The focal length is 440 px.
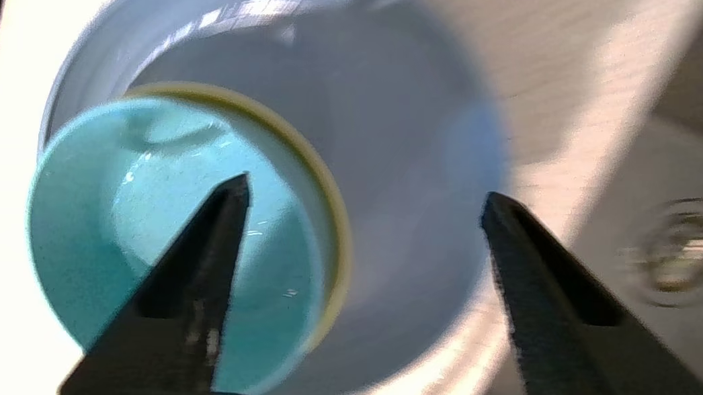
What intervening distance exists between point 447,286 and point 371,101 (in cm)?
9.2

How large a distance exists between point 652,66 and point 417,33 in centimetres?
10.6

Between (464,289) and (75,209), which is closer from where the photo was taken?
(75,209)

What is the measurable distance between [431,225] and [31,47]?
0.194 meters

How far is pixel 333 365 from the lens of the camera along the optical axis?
209 millimetres

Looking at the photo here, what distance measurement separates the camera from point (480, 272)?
20.3 centimetres

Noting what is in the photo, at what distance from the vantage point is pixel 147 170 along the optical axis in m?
0.158

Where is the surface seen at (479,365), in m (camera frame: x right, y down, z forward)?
(0.064, 0.085, 0.221)

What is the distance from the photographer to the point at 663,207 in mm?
440

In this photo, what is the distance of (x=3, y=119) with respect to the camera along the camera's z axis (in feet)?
0.620

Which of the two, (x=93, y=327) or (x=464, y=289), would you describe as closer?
(x=93, y=327)

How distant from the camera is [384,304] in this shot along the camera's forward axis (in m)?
0.208

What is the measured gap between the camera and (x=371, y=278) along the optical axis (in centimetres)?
20.7

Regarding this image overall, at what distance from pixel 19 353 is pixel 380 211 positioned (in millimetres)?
196

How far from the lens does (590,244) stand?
0.447 meters

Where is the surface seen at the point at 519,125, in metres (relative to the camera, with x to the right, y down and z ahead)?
(0.074, -0.032, 0.200)

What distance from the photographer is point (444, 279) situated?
0.673 ft

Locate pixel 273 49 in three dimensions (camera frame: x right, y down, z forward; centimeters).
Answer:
(-3.4, -6.3, 18.7)

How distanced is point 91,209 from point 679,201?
19.78 inches

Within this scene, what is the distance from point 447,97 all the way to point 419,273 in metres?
0.080

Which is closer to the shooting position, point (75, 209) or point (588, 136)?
point (75, 209)
